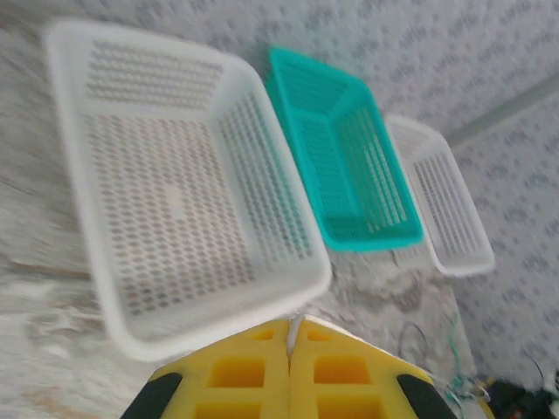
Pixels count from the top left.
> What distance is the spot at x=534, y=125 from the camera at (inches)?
The depth is 30.7 inches.
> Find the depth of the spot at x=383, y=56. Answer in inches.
Roughly 25.5 inches.
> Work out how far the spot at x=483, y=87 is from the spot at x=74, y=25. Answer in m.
approx 0.789 metres
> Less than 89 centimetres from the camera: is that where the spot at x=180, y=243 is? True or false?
true
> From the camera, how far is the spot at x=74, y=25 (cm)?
The depth is 34.6 centimetres.
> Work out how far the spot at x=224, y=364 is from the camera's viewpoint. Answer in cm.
Close to 7.1 centimetres.
